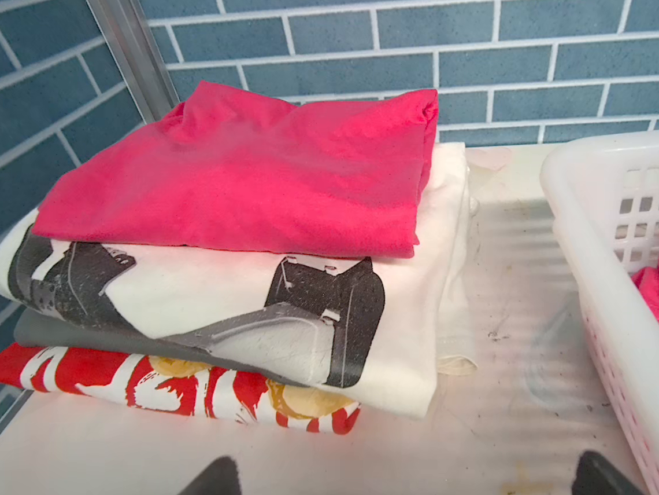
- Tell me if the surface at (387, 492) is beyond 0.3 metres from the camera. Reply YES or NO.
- NO.
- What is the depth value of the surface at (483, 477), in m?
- Somewhere near 0.176 metres.
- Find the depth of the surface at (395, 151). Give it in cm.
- Maybe 27.6 centimetres.
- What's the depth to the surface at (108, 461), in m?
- Roughly 0.231 metres.
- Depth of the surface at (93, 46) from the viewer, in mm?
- It's about 438 millimetres away.
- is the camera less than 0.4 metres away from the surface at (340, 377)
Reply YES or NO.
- YES.
